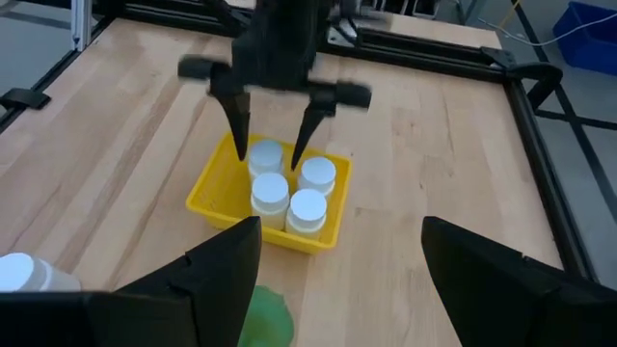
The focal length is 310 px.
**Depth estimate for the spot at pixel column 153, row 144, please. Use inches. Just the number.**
16.3

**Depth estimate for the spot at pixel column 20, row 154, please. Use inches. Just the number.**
15.2

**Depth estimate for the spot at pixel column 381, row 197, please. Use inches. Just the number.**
15.7

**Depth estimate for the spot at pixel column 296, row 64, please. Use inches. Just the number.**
9.8

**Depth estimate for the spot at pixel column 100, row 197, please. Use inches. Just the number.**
14.3

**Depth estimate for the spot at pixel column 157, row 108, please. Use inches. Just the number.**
17.7

